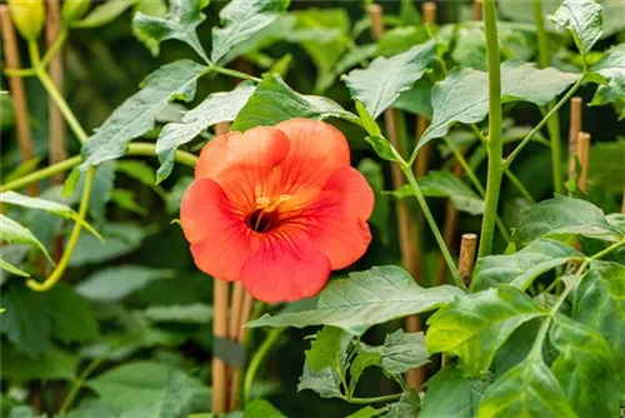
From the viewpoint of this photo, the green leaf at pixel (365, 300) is 54.8cm away.
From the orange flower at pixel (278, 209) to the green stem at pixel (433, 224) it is 6.0cm.
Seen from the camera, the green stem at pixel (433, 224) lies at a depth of 57.3cm.
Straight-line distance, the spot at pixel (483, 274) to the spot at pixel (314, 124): 8.6cm.
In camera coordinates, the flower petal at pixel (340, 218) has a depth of 57.9cm.
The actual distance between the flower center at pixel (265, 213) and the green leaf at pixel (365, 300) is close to 6.4cm.
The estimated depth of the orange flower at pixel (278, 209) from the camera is 59.1cm.
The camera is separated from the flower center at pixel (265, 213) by 59.1cm.
